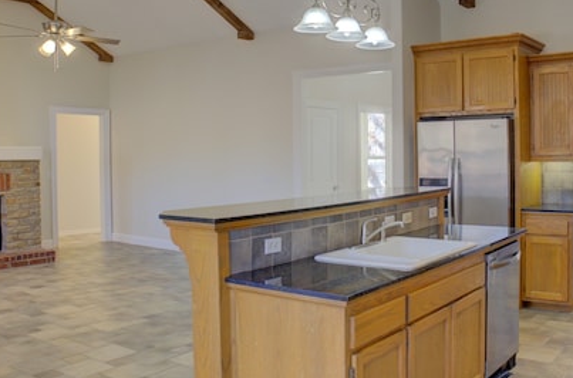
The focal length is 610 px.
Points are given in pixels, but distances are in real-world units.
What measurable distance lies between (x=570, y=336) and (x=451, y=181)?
1.60 meters

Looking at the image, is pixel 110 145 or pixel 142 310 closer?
pixel 142 310

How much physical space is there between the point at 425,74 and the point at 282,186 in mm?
2643

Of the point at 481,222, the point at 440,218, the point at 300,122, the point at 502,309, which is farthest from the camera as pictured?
the point at 300,122

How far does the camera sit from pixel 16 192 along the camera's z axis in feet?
26.6

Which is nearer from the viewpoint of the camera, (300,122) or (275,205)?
(275,205)

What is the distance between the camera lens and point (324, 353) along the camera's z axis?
7.39 ft

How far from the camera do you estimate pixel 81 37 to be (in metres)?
6.09

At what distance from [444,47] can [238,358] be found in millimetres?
3805

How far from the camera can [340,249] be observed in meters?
3.17

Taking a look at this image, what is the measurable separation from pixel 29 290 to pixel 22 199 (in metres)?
2.06

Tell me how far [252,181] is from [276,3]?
2.27 meters

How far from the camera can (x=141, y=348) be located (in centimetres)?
449

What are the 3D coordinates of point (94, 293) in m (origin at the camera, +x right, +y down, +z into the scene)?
(-1.92, 1.04, 6.29)

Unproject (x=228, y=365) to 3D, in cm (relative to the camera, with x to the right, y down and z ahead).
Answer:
(-24, 73, 257)

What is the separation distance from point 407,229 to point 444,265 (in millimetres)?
1062

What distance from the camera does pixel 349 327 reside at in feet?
7.25

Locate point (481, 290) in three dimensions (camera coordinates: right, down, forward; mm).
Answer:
(1042, 543, 3206)

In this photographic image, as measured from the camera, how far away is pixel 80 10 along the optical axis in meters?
8.32

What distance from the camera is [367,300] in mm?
2275

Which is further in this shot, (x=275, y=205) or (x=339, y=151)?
(x=339, y=151)

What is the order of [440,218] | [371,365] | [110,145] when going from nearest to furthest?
[371,365] → [440,218] → [110,145]

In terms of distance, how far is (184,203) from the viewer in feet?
28.5
